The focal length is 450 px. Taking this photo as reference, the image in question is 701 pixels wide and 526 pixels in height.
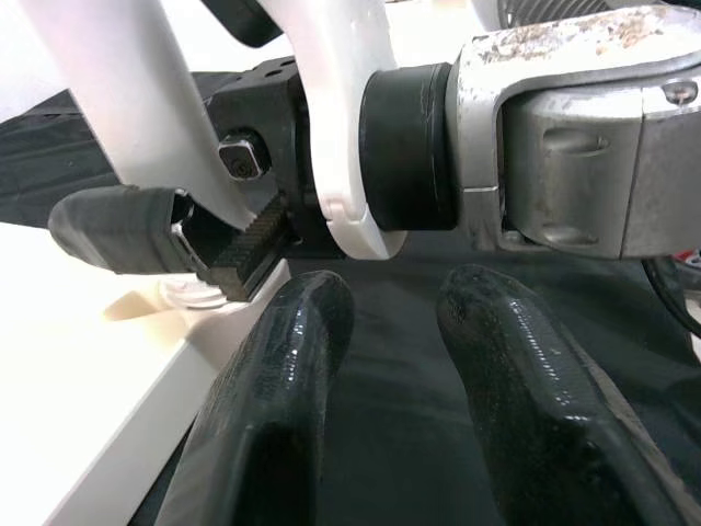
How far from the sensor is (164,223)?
0.106m

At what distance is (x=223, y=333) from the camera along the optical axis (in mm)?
181

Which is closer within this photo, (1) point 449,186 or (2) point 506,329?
(2) point 506,329

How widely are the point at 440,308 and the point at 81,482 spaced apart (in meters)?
0.133

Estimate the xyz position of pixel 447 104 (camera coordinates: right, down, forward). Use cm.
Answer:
(2.1, -3.5, 9.7)

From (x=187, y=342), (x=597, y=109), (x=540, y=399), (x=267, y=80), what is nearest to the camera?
(x=540, y=399)

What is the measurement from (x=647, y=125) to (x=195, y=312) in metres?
0.152

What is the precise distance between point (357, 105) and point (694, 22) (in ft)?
0.217

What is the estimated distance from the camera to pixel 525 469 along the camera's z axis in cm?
6.2

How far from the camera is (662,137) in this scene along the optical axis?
0.078m

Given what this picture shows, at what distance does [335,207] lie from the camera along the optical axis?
0.354 feet

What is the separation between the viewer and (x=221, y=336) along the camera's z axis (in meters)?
0.182

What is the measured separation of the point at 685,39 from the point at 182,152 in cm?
12.4

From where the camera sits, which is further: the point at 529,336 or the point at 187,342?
the point at 187,342

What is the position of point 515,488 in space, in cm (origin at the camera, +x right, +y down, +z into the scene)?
(2.4, 3.3, 6.5)

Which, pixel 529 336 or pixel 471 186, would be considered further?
pixel 471 186

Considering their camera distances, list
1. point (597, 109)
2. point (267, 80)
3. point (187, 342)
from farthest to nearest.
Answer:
point (187, 342), point (267, 80), point (597, 109)

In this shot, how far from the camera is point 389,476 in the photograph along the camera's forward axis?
0.507 feet

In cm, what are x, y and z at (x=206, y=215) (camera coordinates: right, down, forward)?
(-3.7, -1.2, 11.3)

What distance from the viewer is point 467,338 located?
0.082 metres

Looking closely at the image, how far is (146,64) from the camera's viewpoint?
0.407 ft

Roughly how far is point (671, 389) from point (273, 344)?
0.578 ft

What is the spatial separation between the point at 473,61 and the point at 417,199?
3.2cm
